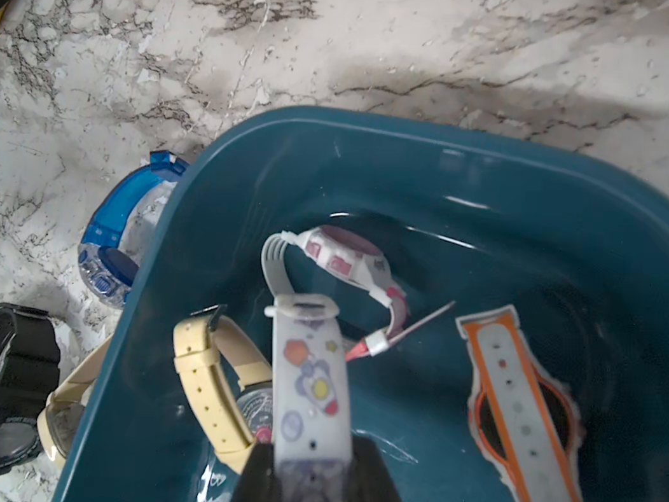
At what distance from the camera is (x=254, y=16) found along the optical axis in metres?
0.24

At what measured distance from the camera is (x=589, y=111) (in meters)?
0.17

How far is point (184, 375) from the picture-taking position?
15.1 cm

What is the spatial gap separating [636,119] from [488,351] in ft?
0.34

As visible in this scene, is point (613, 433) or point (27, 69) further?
point (27, 69)

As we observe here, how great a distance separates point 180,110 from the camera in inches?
9.73

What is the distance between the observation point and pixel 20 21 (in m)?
0.33

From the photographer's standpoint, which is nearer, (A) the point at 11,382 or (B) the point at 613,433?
(B) the point at 613,433

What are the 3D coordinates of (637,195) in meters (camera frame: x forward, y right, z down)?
(0.101, 0.067, -0.012)

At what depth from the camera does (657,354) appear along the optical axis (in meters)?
0.13

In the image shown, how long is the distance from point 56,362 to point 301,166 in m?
0.18

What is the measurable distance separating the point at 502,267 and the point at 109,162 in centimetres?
23.5

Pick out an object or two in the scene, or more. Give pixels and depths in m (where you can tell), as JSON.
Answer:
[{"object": "cream watch", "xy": [209, 380], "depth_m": 0.147}, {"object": "orange watch", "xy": [527, 426], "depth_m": 0.124}, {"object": "beige watch", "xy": [64, 417], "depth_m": 0.204}, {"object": "white patterned watch", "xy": [311, 374]}, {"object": "pink watch", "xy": [347, 257], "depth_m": 0.158}]

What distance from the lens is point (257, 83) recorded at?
0.756ft

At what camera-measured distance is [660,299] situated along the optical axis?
0.12 metres

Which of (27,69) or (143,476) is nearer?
(143,476)

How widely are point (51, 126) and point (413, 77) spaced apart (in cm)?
25.7

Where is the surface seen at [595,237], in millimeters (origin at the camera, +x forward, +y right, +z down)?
(126, 72, -4)
